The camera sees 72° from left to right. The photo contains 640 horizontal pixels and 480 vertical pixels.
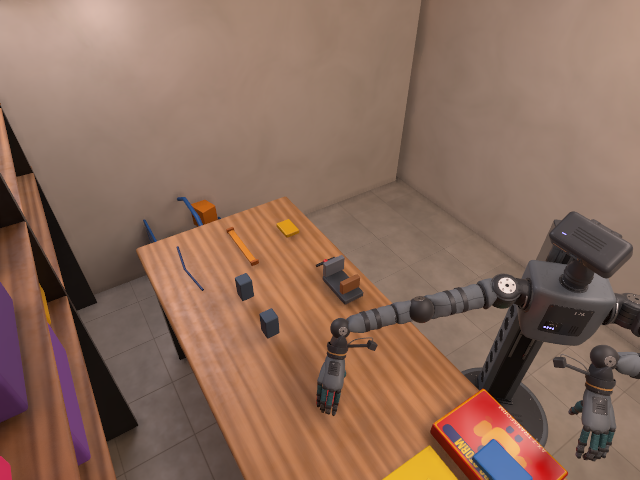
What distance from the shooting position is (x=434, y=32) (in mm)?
2851

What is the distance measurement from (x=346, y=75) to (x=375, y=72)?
0.24 m

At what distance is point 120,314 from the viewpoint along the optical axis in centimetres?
257.8

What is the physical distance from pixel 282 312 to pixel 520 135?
6.055ft

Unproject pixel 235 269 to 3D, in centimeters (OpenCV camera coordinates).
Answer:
(-35.2, 12.3, 182.4)

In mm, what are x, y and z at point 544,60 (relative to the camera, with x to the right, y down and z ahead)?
(1182, -945, 2303)

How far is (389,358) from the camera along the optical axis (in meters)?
1.50

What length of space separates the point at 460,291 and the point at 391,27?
2.08 metres

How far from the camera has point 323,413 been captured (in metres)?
1.35

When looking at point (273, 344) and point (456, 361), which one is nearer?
point (273, 344)

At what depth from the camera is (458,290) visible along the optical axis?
1.35 metres

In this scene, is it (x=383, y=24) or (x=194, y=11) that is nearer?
(x=194, y=11)

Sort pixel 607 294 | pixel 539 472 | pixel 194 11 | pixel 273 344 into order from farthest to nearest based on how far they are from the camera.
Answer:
pixel 194 11, pixel 273 344, pixel 607 294, pixel 539 472

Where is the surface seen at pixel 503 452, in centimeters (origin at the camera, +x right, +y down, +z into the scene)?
(50.0, 57.9, 119.1)

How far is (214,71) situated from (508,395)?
2.13 metres

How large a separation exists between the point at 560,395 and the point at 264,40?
240.9 cm

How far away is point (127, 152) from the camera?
2.31 meters

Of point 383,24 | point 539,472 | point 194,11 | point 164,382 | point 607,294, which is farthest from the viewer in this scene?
point 383,24

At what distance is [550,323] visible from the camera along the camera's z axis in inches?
52.89

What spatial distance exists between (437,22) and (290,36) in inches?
40.14

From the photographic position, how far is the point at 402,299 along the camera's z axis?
2.68 metres

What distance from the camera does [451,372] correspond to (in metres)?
1.47
